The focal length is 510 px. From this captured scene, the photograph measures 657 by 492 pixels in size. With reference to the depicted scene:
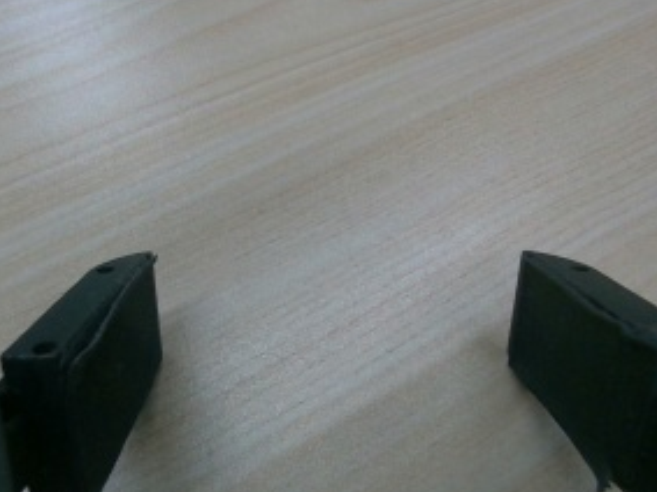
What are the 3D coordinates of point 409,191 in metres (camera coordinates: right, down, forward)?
(0.020, -0.014, 0.128)

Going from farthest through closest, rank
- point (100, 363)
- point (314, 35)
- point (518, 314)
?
point (314, 35), point (518, 314), point (100, 363)

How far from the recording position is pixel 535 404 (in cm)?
10.3

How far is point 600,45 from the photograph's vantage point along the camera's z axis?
162 millimetres

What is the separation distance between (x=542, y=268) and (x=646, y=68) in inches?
4.37

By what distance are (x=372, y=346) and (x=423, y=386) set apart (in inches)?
0.51

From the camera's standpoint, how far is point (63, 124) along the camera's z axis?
5.24 inches

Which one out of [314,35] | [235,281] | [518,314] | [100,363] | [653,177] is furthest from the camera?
[314,35]

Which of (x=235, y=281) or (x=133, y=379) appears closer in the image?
(x=133, y=379)

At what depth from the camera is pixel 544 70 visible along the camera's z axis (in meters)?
0.154

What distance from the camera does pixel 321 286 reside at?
113 mm

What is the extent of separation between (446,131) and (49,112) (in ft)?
0.359

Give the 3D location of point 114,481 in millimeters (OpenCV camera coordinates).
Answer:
(-40, 44, 90)

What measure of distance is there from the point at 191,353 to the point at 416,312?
0.161 ft

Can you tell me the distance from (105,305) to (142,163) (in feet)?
0.218

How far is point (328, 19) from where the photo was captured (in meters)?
0.161

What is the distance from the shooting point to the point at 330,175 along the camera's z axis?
0.425 ft

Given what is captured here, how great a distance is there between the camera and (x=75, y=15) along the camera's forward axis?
0.512 ft

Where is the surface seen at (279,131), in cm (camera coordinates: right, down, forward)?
(-1.3, -3.1, 13.6)

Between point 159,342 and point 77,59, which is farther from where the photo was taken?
point 77,59

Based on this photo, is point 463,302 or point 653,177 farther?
point 653,177

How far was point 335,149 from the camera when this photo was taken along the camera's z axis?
13.4 cm
